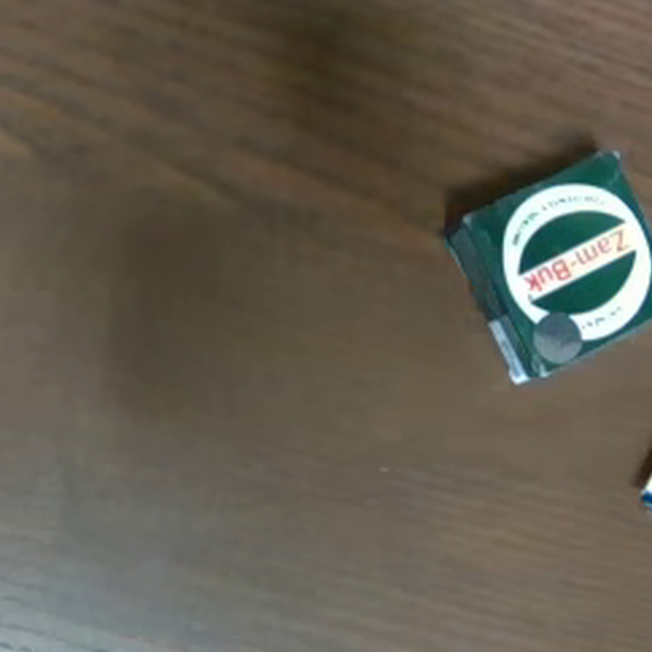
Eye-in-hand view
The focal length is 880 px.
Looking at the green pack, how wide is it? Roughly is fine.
Roughly 6 centimeters.
